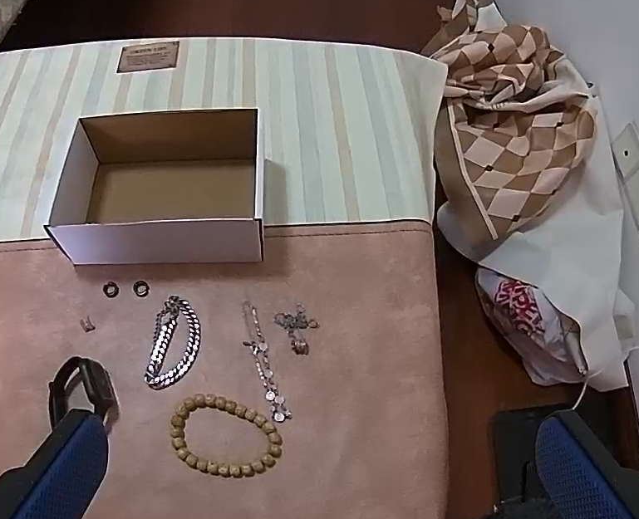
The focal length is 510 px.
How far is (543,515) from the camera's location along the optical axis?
34.9 cm

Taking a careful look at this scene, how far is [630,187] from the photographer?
0.784m

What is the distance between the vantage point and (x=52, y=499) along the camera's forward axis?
0.079 metres

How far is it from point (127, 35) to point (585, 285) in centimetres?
126.8

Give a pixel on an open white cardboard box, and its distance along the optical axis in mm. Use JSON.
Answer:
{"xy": [160, 239], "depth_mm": 407}

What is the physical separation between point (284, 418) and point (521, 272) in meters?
0.537

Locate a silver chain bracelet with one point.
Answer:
(174,340)

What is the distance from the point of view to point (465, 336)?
0.890 m

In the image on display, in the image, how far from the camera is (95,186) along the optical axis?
0.475 meters

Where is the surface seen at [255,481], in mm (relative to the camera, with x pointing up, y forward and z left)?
(-168, 363, 49)

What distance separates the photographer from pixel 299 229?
1.537 ft

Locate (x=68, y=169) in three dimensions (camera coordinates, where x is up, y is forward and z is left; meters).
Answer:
(0.081, 0.415, 0.223)

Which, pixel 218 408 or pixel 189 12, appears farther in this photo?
pixel 189 12

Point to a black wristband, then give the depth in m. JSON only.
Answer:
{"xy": [90, 380], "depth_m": 0.367}

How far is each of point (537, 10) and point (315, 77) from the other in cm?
82.2

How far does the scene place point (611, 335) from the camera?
27.51 inches

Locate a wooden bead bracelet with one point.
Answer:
(227, 438)

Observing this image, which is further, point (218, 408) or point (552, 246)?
point (552, 246)

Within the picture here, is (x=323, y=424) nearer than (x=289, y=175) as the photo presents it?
Yes

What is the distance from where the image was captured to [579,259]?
767mm

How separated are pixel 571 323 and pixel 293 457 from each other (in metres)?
0.532
